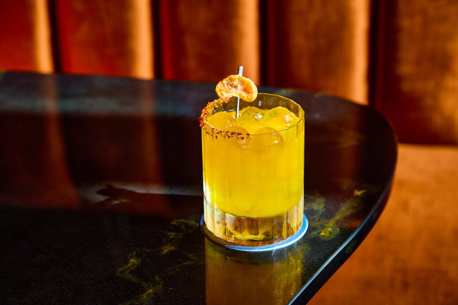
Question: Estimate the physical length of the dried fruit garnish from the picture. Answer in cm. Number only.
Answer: 3.4

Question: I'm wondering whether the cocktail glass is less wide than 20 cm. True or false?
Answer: true

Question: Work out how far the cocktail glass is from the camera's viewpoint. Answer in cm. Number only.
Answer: 70.8

